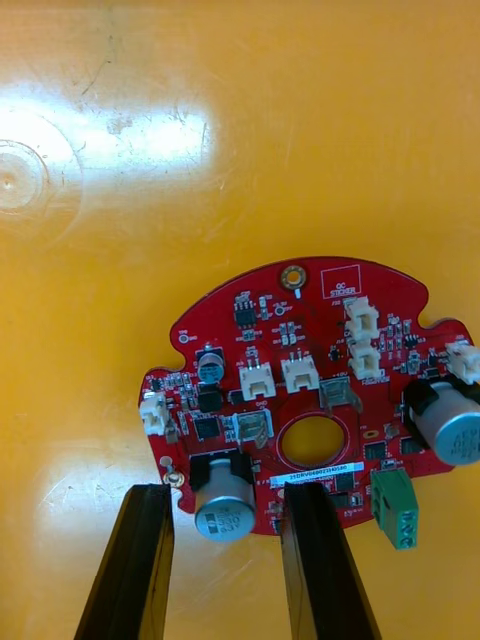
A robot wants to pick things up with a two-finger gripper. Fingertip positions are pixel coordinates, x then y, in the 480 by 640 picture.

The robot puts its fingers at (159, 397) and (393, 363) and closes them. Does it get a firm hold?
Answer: No

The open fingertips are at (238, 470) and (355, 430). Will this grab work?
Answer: No

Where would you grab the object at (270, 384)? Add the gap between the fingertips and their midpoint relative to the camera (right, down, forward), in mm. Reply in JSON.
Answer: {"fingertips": [[216, 397], [337, 356]], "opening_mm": 34, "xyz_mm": [12, 18, 103]}

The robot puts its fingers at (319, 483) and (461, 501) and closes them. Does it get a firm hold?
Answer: Yes

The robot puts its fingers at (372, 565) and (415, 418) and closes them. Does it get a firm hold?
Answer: No

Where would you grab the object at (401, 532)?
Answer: [[340, 494], [436, 505]]

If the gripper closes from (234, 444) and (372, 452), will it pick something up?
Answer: No

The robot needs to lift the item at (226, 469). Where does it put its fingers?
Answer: [[154, 485], [291, 482]]

